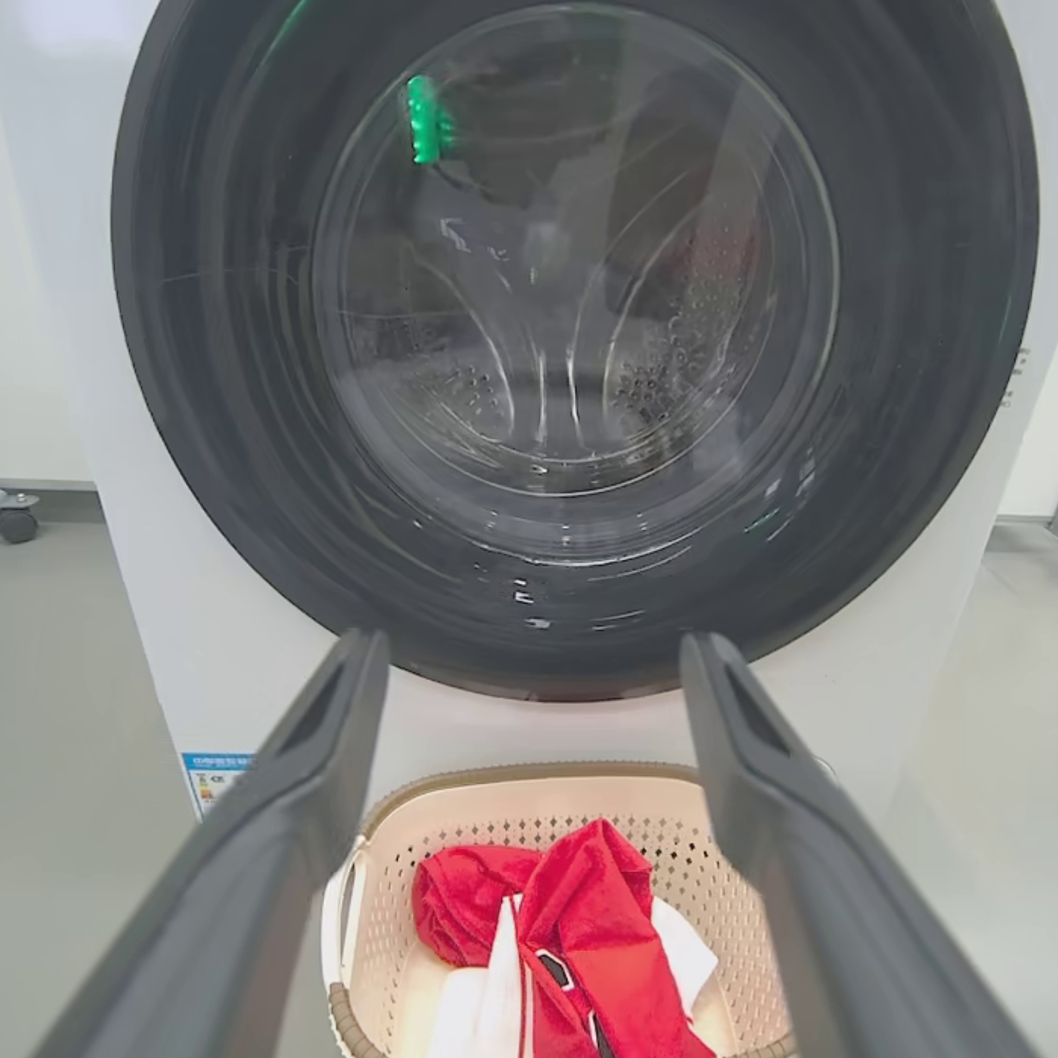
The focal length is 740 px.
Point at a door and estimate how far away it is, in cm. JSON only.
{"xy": [215, 380], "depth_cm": 39.1}
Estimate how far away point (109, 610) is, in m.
0.946
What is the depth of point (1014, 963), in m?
0.580
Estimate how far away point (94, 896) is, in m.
0.588
